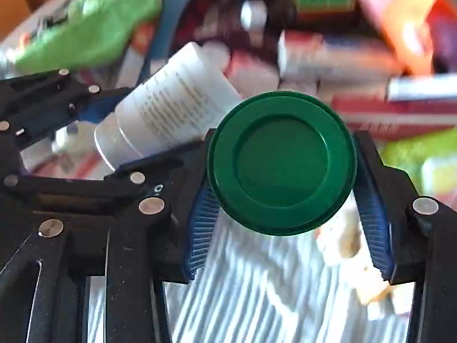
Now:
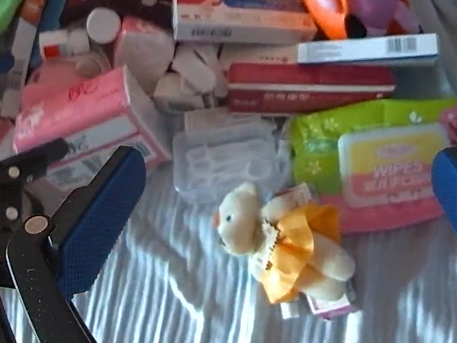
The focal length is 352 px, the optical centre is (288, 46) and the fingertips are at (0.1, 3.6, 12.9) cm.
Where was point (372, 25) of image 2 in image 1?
[451, 65]
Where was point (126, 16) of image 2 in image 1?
[236, 51]
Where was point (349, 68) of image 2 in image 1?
[433, 103]
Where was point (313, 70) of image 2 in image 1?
[402, 103]
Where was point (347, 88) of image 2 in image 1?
[431, 120]
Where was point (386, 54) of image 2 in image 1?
out of view
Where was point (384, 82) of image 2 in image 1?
out of view
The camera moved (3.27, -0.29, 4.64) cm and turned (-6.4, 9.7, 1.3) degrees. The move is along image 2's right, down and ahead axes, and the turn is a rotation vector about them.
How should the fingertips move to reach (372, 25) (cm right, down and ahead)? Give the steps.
Same point in image 1: (451, 65)
Lens distortion: too large to triangulate
Depth ≈ 28.2 cm
Right of the camera ≈ 6.9 cm
Down from the camera ≈ -1.7 cm
Offset = (right, down, depth) − fingertips = (6.9, -1.7, 28.2) − (0.1, 3.6, 12.9) = (6.8, -5.3, 15.3) cm
If I closed now, would that point be between the fingertips? no
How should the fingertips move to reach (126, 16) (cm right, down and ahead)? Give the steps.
Same point in image 1: (236, 51)
Lens distortion: too large to triangulate
Depth ≈ 28.6 cm
Right of the camera ≈ -14.2 cm
Down from the camera ≈ -2.6 cm
Offset = (right, down, depth) − fingertips = (-14.2, -2.6, 28.6) − (0.1, 3.6, 12.9) = (-14.3, -6.2, 15.7) cm
If I closed now, would that point be between the fingertips? no
